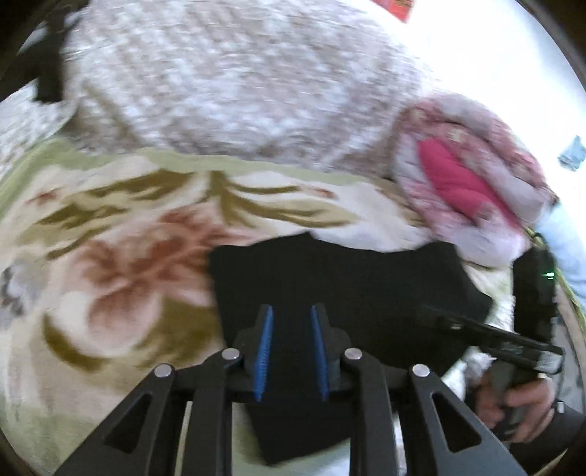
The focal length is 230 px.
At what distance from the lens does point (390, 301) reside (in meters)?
0.246

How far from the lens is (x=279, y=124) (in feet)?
1.410

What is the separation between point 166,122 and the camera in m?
0.341

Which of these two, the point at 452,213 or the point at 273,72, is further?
the point at 452,213

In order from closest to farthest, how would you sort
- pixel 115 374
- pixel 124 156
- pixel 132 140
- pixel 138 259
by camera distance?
pixel 115 374 < pixel 138 259 < pixel 124 156 < pixel 132 140

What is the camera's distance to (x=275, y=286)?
0.694 feet

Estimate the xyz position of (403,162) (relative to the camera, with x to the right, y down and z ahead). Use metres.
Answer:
(0.332, -0.260, 0.562)

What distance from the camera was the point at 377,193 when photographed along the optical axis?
1.542 ft

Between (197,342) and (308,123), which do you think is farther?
(308,123)

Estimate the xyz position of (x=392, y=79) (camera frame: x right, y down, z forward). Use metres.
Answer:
(0.271, -0.456, 0.418)

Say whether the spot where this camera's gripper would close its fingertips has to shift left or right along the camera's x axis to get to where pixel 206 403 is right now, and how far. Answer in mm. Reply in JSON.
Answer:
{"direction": "left", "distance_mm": 25}

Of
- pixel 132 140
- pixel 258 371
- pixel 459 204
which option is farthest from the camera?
pixel 459 204

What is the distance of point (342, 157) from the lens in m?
0.543

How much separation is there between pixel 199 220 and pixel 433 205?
53.8cm

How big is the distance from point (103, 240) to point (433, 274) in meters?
0.446

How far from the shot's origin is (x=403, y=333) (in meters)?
0.215

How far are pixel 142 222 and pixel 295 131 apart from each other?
0.366 metres

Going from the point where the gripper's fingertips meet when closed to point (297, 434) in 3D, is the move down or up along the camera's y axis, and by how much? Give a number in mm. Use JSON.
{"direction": "down", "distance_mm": 97}

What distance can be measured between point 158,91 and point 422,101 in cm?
65.8

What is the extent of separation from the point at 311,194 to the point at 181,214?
21.3 cm

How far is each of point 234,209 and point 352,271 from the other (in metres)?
0.185

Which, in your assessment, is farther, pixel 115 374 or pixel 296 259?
pixel 296 259

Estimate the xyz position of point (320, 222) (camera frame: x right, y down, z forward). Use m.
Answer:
(0.048, -0.044, 0.342)

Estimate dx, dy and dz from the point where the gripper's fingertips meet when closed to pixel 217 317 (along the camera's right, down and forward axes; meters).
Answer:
(-0.061, 0.021, 0.048)

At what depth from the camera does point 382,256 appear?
30.6 cm

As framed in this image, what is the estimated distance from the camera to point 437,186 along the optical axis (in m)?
0.492

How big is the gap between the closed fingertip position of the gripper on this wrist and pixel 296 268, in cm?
10.8
